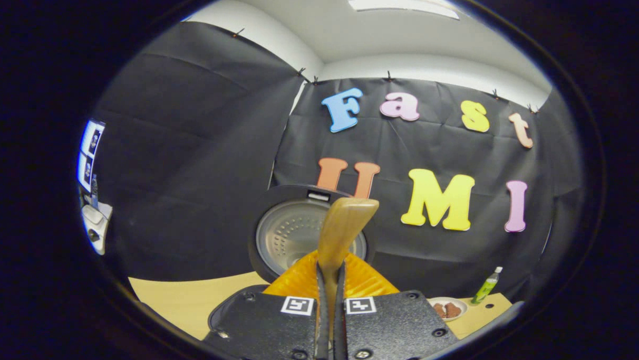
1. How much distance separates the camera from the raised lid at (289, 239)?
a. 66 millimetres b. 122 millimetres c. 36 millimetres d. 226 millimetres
d. 226 millimetres
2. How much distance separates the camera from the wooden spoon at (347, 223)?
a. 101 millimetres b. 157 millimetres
a. 101 millimetres
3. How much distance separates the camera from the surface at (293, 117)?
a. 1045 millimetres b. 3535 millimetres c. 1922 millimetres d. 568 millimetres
a. 1045 millimetres
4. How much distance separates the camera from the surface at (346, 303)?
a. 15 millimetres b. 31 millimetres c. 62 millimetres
c. 62 millimetres
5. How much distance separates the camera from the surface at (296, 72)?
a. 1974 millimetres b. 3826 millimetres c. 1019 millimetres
c. 1019 millimetres
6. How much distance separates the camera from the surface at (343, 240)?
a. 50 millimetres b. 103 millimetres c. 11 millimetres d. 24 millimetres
b. 103 millimetres
